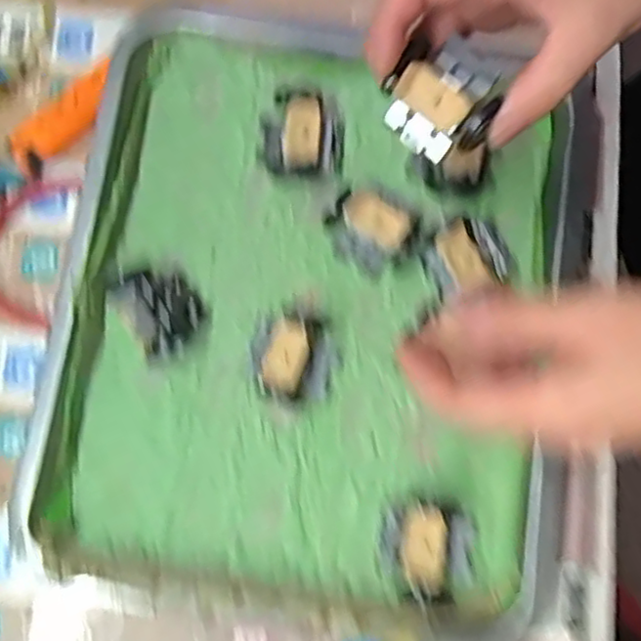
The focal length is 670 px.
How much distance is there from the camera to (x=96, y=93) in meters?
0.372

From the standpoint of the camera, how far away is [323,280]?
1.207ft

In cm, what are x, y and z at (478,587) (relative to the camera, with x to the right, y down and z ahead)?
(7.6, 12.8, 32.9)

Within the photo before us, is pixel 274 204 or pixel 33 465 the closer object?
pixel 33 465

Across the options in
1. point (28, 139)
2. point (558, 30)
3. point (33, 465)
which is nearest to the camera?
point (558, 30)

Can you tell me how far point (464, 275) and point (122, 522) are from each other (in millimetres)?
212

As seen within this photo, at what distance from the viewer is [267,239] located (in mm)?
369

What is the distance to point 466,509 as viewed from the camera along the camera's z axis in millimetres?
343

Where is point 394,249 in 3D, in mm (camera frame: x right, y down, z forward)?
(38, -37, 348)

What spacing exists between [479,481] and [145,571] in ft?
0.561

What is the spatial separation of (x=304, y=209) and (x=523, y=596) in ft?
0.740

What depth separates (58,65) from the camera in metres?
0.388

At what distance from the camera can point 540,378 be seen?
241 mm

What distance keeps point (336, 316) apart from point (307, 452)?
0.073 m

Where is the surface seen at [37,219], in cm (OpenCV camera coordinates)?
(-15.7, -5.6, 36.9)

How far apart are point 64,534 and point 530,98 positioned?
0.953 ft

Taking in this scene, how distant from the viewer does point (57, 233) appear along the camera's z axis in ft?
1.211

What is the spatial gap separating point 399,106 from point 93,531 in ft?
0.818

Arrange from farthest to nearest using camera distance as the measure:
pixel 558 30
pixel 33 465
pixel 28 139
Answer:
pixel 28 139 > pixel 33 465 > pixel 558 30

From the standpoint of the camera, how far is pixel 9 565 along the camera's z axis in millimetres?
341

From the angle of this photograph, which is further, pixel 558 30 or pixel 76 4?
pixel 76 4

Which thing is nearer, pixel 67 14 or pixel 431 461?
pixel 431 461

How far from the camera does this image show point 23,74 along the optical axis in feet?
1.260
